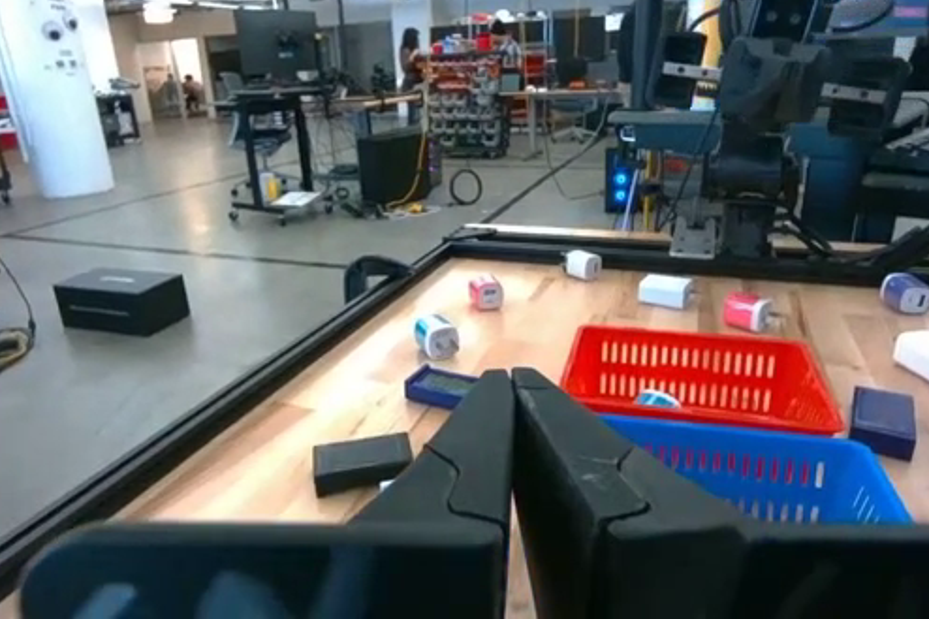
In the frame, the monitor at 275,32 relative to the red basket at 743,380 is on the left.
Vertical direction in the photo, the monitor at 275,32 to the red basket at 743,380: down.
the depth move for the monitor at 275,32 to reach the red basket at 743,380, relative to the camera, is closer
